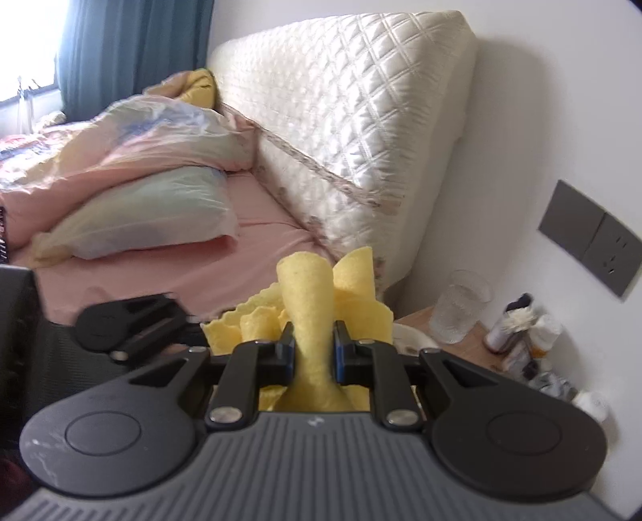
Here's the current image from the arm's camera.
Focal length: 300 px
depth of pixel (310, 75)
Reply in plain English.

The distance from the camera to pixel (310, 75) is 56.4 cm.

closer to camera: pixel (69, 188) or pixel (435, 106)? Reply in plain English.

Pixel (69, 188) and pixel (435, 106) differ in depth, and the closer of them is pixel (435, 106).

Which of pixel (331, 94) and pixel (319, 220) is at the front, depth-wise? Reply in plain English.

Weighing pixel (331, 94) against pixel (319, 220) for camera distance, the nearer is pixel (331, 94).

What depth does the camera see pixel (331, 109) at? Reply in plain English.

Pixel (331, 109) is at a depth of 51.6 cm.

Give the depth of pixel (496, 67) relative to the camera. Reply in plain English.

Pixel (496, 67) lies at roughly 32.3 cm from the camera.

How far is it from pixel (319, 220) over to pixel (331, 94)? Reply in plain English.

Measured in 3D, the distance from pixel (319, 220) to pixel (331, 94) is 25.6 cm.

